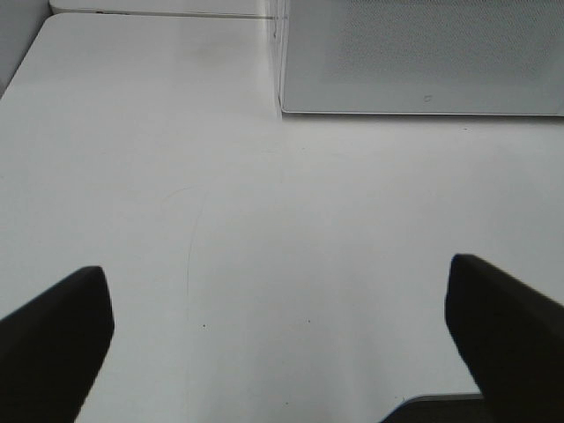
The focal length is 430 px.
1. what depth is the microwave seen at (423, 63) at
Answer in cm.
approximately 49.4 cm
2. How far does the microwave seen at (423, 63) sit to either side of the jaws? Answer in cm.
right 16.7 cm
